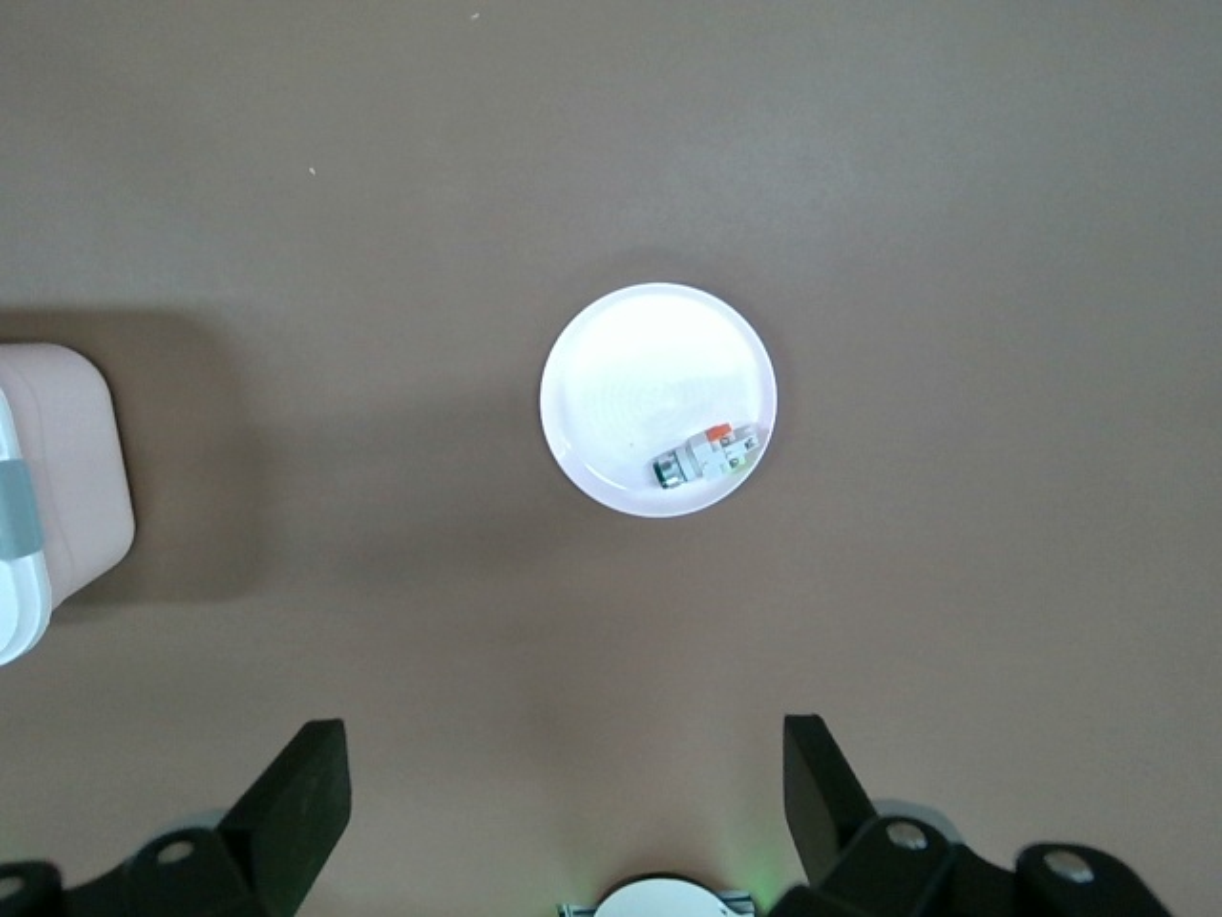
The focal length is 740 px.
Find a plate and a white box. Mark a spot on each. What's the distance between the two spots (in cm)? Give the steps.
Plate: pixel (655, 363), depth: about 58.5 cm
White box: pixel (65, 501), depth: about 53.6 cm
Difference across the image: about 44.8 cm
Depth difference = 58.5 - 53.6 = 4.9 cm
Distance = sqrt(difference across the image^2 + depth difference^2) = sqrt(44.8^2 + 4.9^2) = 45.1 cm
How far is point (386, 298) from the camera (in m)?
0.58
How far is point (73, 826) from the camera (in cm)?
72.2
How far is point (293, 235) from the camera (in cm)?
57.6
